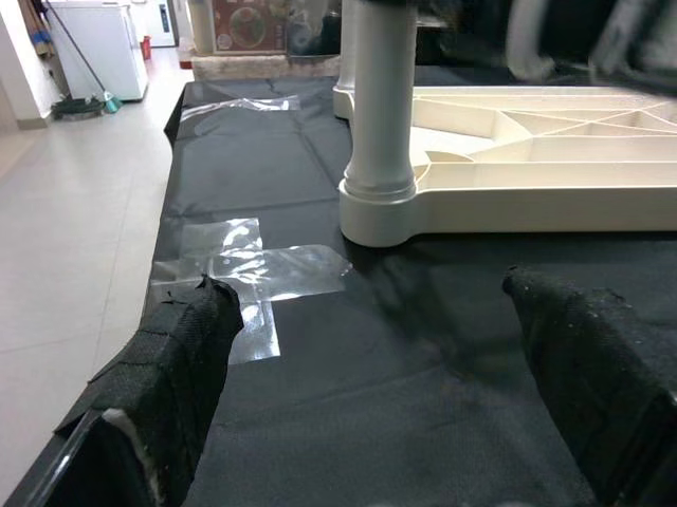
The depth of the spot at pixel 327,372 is 8.2 in.
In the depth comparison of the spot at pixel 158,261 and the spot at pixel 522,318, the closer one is the spot at pixel 522,318.
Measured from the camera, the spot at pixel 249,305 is 9.9 in away.
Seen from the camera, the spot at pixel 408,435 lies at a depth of 7.0 in.
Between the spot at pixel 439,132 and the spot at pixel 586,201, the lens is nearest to the spot at pixel 586,201.
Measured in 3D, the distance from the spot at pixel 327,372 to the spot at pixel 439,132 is 15.2 in.
